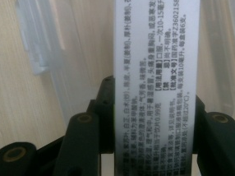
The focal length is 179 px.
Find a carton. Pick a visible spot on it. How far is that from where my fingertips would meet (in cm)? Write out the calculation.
Where the fingertips would meet: pixel (138, 91), depth ≈ 11.2 cm
Carton: pixel (156, 61), depth ≈ 6.7 cm
Ahead = object depth - fingertip depth = 6.7 - 11.2 = -4.5 cm
Right of the fingertips ≈ 0.3 cm
Down from the fingertips ≈ -1.4 cm
Straight-line distance = sqrt(ahead^2 + right^2 + down^2) = sqrt((-4.5)^2 + 0.3^2 + (-1.4)^2) = 4.7 cm
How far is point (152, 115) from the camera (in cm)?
7.0
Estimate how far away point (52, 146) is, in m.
0.070
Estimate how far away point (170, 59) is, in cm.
6.7
